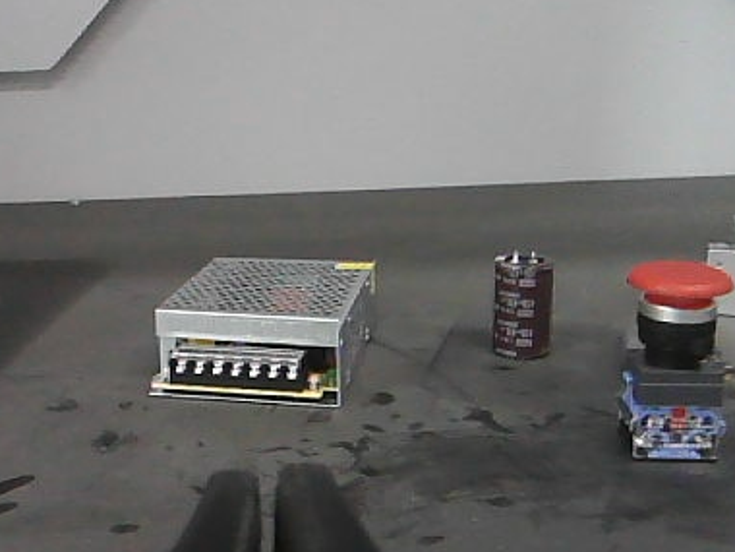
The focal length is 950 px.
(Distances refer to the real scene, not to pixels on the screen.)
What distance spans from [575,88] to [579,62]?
2.4cm

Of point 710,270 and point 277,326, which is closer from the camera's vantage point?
point 710,270

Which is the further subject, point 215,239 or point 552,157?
point 552,157

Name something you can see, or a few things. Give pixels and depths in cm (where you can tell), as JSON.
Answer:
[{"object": "mesh-topped metal box", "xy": [264, 330]}, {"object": "red switch", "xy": [677, 361], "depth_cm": 40.1}, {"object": "maroon capacitor", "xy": [523, 303], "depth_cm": 51.3}]

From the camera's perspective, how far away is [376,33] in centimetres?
93.9

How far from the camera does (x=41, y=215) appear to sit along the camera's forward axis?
0.883 m

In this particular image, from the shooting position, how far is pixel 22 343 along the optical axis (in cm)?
54.6

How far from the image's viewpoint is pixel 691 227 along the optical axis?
0.799m

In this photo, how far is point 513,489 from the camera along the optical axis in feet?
1.262

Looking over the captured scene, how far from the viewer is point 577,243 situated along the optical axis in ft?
2.488

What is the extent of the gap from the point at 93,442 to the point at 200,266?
29.9 centimetres

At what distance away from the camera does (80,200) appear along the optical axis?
955mm

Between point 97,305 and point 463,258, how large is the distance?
27.2cm

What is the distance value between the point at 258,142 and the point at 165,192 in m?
0.108

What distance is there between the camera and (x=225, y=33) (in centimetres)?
92.3

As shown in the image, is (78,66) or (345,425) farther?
(78,66)

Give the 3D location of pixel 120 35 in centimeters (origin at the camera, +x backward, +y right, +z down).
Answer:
(-91.3, -23.8, -23.2)

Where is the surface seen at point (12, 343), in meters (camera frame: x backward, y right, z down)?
(-0.546, -0.208, 0.040)
